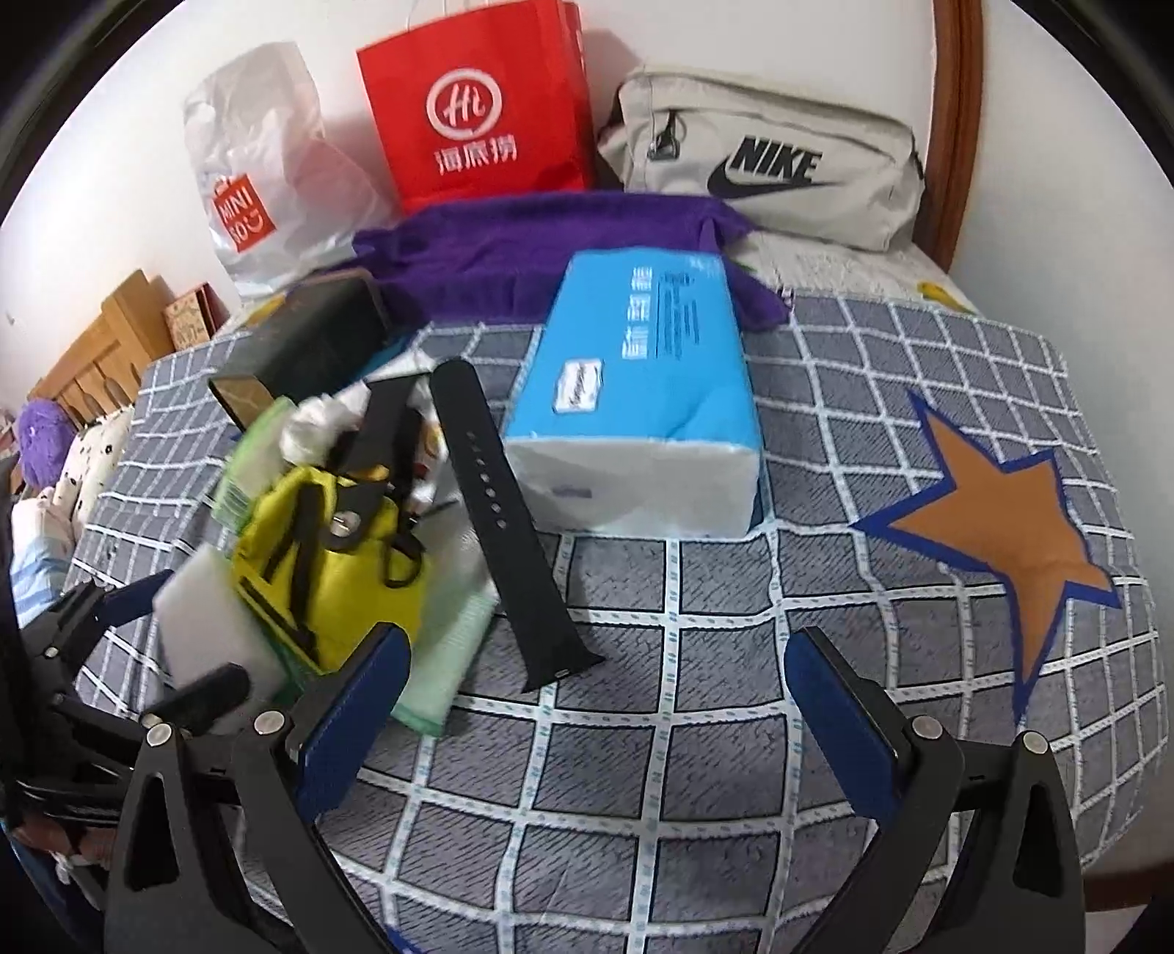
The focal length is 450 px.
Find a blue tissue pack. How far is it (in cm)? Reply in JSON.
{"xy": [633, 425], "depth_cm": 14.7}
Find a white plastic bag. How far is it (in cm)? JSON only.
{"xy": [287, 203], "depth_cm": 33.3}
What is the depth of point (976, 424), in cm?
21.1
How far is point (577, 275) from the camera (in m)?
0.22
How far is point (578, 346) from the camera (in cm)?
17.5
